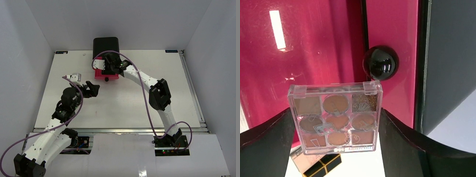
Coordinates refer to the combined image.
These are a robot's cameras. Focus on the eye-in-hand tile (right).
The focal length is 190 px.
Q1. How far is the square pink-brown eyeshadow palette at (335,116) to the spot at pixel (377,73)? Use a full sentence.
A1. The real-world distance between the square pink-brown eyeshadow palette at (335,116) and the spot at pixel (377,73) is approximately 5.1 centimetres.

Q2. Which of these is closer to the viewer: the black knob at (381,62) or the spot at pixel (341,89)? Use a full sentence.
A2. When the black knob at (381,62) and the spot at pixel (341,89) are compared by distance to the camera, the closer is the spot at pixel (341,89).

Q3. Which of these is closer to the viewer: the spot at pixel (357,1) or the square pink-brown eyeshadow palette at (335,116)? Use a full sentence.
A3. Of the spot at pixel (357,1) and the square pink-brown eyeshadow palette at (335,116), the one in front from the camera's view is the square pink-brown eyeshadow palette at (335,116).

Q4. Range to the spot at pixel (377,73)? Use a full sentence.
A4. The range from the camera to the spot at pixel (377,73) is 15.5 centimetres.

